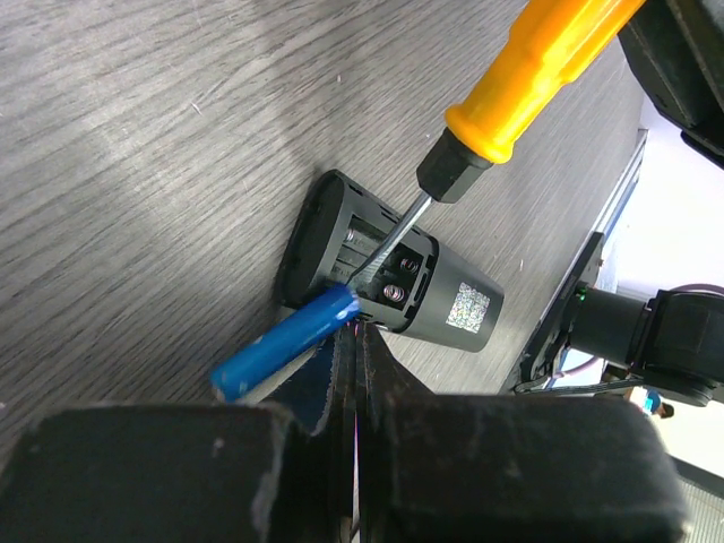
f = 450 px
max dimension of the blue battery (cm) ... 4
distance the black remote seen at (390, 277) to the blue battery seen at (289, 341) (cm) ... 5
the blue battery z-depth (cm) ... 11
